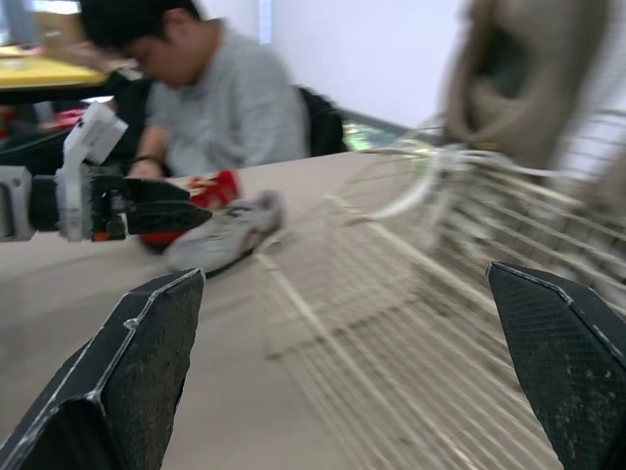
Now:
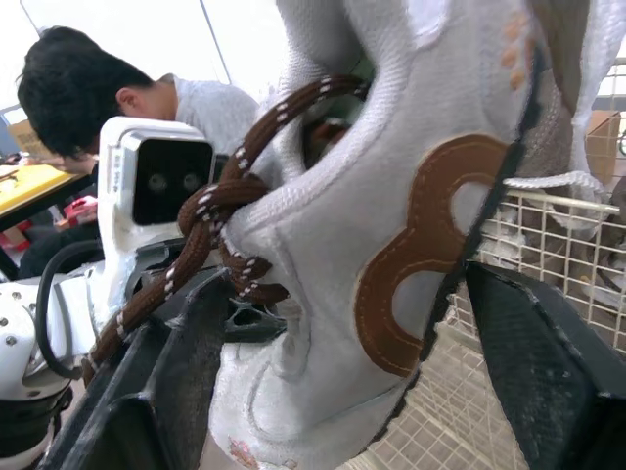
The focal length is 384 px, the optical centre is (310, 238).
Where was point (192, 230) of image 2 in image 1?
moved
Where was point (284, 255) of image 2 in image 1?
moved
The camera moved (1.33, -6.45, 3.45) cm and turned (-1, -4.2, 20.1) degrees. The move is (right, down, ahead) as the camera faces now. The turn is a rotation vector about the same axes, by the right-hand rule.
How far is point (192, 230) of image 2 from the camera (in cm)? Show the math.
In image 1: it moved, so can't triangulate
Depth by eye ~ 8.2 cm
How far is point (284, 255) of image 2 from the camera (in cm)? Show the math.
In image 1: it moved, so can't triangulate
Depth by eye ~ 7.8 cm
